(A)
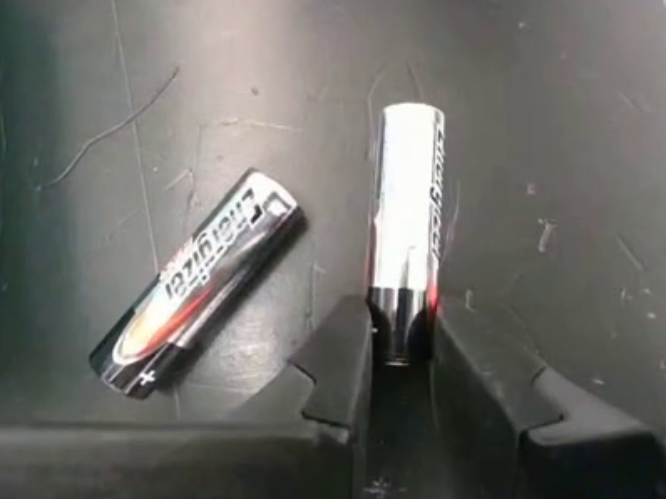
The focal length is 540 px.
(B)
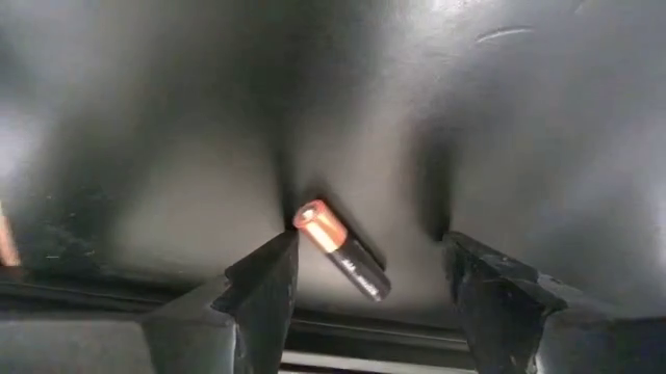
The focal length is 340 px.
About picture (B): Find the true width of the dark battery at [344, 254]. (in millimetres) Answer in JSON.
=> {"estimate_mm": 11}
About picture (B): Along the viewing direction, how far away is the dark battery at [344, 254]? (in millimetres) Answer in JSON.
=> {"estimate_mm": 103}
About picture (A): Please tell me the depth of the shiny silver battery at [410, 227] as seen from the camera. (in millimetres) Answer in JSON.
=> {"estimate_mm": 101}
